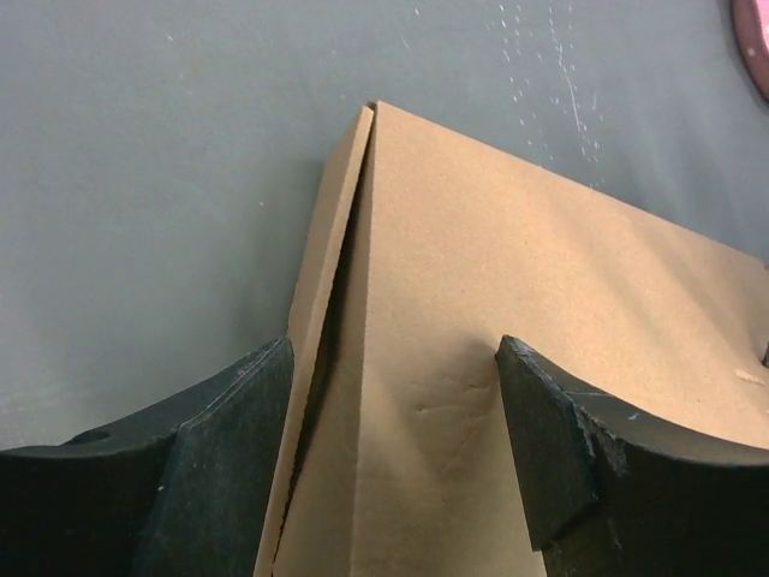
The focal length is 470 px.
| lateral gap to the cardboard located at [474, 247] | right by 0.03m |
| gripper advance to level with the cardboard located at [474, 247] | 0.04m |
